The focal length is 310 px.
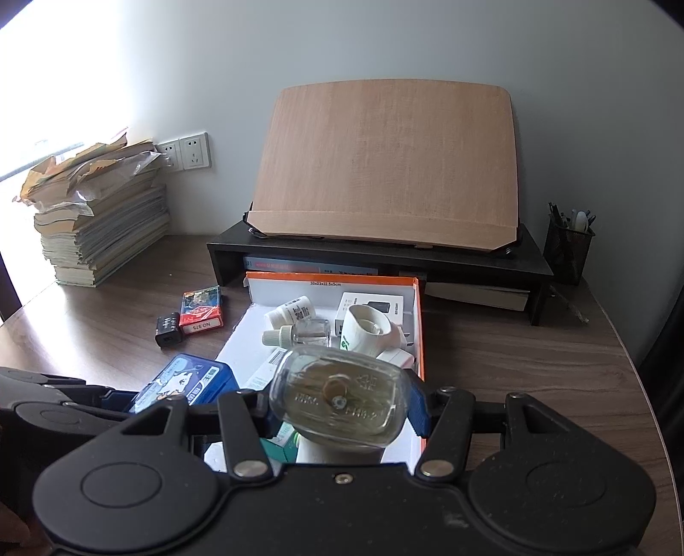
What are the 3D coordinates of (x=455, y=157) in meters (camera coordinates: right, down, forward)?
(0.154, -0.196, 0.390)

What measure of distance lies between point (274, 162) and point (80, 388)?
424 mm

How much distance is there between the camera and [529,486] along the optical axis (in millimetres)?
45

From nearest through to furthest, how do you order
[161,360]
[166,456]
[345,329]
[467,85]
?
[166,456], [345,329], [161,360], [467,85]

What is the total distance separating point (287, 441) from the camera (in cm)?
21.1

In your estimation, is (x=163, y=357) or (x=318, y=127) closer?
(x=163, y=357)

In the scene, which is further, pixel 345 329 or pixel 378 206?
pixel 378 206

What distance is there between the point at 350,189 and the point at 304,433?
381 millimetres

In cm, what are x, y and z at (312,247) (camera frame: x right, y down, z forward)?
(-4.1, -6.8, 41.1)

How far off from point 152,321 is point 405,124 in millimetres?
476

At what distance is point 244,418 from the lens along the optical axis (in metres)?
0.08

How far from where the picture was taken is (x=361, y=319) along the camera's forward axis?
12.68 inches

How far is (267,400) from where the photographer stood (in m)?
0.10

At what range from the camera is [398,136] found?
412mm

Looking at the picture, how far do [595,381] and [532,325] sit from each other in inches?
4.68

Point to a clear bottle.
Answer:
(337, 396)

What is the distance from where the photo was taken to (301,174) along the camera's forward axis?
45.1 cm

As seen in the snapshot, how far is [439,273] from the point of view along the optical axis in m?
0.40
